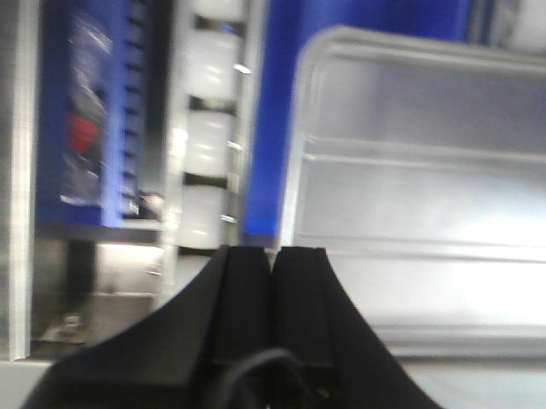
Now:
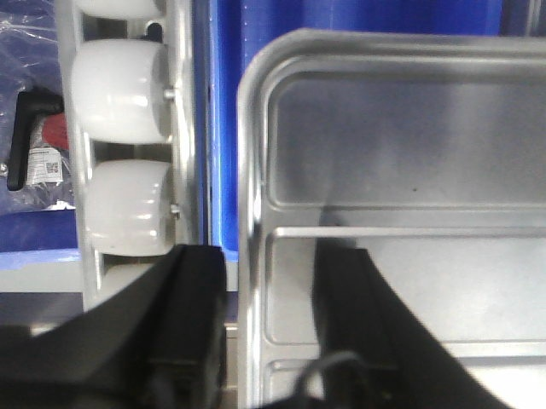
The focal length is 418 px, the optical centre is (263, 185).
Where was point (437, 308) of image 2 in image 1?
[403, 222]
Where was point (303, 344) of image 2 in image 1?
[316, 238]
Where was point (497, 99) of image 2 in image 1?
[443, 82]
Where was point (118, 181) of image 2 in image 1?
[202, 121]
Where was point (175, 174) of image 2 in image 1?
[237, 121]
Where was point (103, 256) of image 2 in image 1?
[183, 175]
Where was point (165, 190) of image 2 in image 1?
[231, 130]
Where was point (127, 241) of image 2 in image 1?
[205, 161]
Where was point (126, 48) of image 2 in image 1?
[218, 36]
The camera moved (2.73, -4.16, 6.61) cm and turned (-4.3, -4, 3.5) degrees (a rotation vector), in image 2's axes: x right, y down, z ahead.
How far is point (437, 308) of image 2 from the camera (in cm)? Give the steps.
Match in image 1: (403, 222)
Lens distortion: small
Without the rotation = (403, 222) rotated by (4.3, 4, -3.5) degrees = (437, 181)
Shift in y = 181 − 308 = -127 px
Pixels from centre = 181 − 185 = -4 px
Depth = (focal length × move down − pixels from centre × move ahead) / shift = (418 × (-4.16) − (-4) × 6.61) / (-127) = (-1738.88 − (-26.44)) / (-127) = -1712.44 / (-127) = 13.5 cm
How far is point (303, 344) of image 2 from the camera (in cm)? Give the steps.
Match in image 1: (316, 238)
Lens distortion: small
Without the rotation = (316, 238) rotated by (4.3, 4, -3.5) degrees = (348, 203)
Shift in y = 203 − 344 = -141 px
Pixels from centre = 203 − 185 = 18 px
Depth = (focal length × move down − pixels from centre × move ahead) / shift = (418 × (-4.16) − 18 × 6.61) / (-141) = (-1738.88 − 118.98) / (-141) = -1857.86 / (-141) = 13.2 cm
